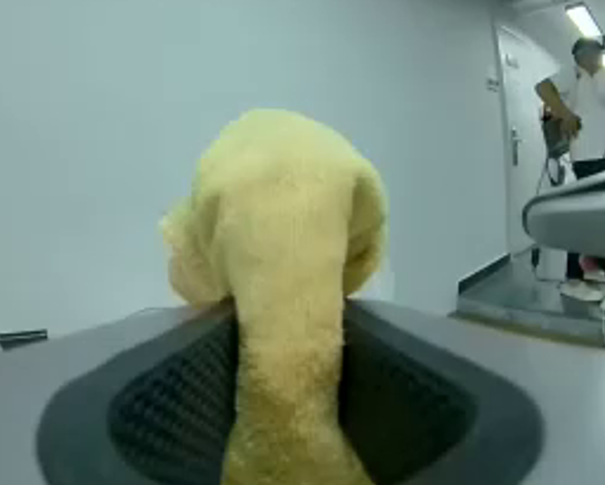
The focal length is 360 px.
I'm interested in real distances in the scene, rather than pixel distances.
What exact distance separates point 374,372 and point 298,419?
3.5 cm

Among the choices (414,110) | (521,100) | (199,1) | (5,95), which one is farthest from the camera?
(521,100)

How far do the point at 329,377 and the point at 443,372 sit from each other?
0.153 feet

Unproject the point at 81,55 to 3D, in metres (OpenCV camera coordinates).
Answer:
(-0.677, -0.524, 0.853)

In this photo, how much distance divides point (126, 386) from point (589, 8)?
4136 millimetres

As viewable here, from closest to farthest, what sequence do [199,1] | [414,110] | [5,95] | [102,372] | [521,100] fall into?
[102,372]
[5,95]
[199,1]
[414,110]
[521,100]

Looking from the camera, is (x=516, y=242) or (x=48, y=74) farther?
(x=516, y=242)

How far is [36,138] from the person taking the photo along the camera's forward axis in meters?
0.839

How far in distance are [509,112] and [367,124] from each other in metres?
1.816

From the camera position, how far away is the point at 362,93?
1.573 metres

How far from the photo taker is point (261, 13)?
1185mm

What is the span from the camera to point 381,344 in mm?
97

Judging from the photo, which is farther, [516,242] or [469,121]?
[516,242]

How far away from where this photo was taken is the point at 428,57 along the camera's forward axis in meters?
1.882

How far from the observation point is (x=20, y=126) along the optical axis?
80.2 cm

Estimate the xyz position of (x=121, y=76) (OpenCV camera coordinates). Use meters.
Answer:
(-0.571, -0.487, 0.942)

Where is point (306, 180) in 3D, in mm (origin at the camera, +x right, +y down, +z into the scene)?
(1, -18, 106)

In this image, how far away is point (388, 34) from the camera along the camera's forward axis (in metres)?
1.642

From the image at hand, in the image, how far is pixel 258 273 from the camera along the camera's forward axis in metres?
0.107

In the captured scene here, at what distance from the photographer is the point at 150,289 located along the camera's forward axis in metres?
1.129

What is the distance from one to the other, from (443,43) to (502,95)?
3.084 feet

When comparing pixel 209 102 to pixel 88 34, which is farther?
pixel 209 102

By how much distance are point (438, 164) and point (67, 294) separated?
192.2 centimetres
